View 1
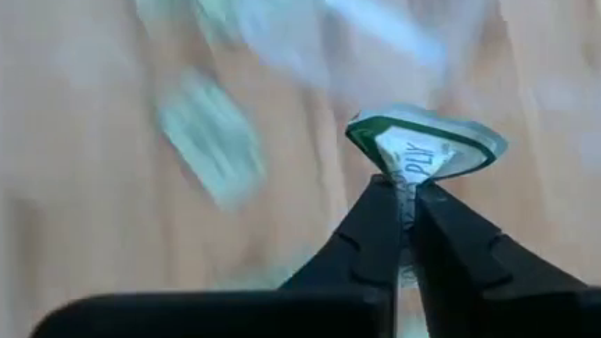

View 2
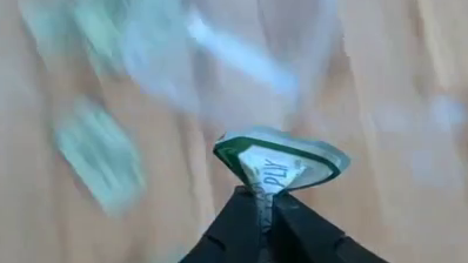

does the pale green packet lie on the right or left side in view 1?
left
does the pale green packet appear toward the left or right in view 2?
left
